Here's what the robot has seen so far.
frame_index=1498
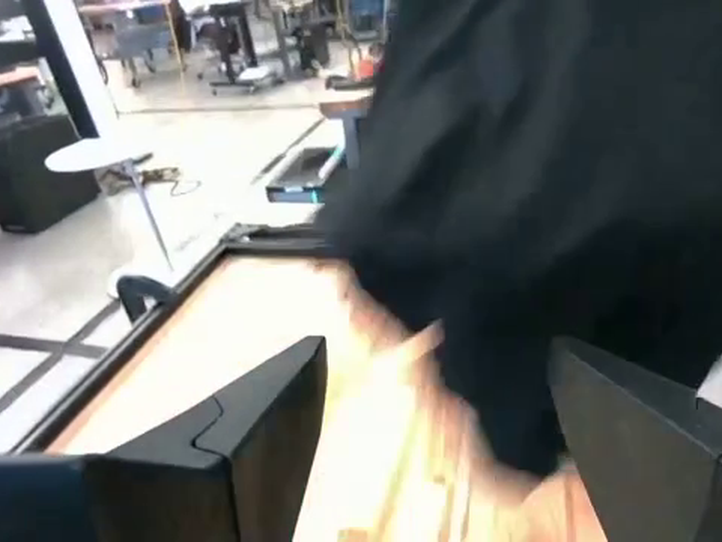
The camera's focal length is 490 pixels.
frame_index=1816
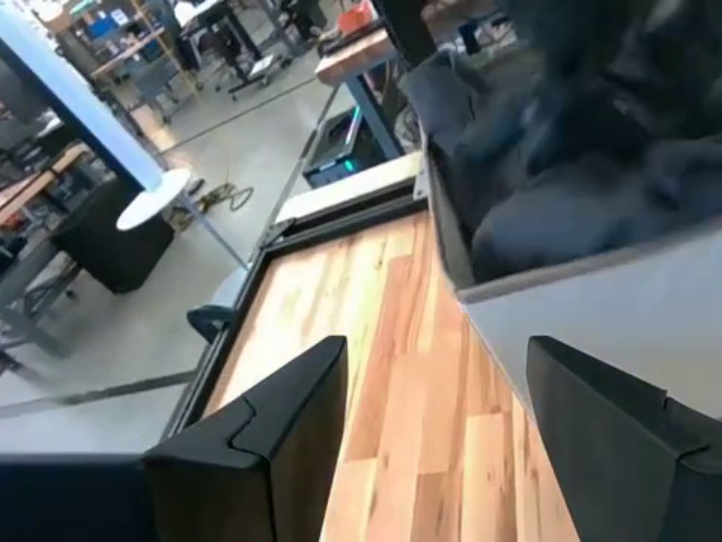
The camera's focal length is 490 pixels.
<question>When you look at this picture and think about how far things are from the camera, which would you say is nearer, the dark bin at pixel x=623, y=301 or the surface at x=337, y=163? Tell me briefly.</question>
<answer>The dark bin at pixel x=623, y=301 is nearer.</answer>
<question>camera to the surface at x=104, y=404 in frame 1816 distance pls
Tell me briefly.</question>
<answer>It's 2.866 m away.</answer>
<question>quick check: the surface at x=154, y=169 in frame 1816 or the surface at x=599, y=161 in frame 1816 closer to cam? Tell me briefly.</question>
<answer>The surface at x=599, y=161 in frame 1816 sits closer.</answer>
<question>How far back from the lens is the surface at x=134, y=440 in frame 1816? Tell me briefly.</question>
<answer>Looks like 2.477 m.</answer>
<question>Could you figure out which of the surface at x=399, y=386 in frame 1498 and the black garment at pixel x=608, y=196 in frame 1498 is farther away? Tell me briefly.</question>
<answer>I think the surface at x=399, y=386 in frame 1498.</answer>
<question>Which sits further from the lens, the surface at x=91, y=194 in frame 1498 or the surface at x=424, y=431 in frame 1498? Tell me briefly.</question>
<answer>Probably the surface at x=91, y=194 in frame 1498.</answer>
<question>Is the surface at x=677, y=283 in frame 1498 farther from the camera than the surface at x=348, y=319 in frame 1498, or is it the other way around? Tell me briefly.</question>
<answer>The surface at x=348, y=319 in frame 1498 is deeper.</answer>
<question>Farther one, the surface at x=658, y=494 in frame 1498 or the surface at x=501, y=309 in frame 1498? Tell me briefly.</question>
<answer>The surface at x=501, y=309 in frame 1498 lies farther out.</answer>
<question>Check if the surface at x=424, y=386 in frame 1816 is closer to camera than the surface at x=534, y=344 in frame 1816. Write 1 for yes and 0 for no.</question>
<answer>0</answer>
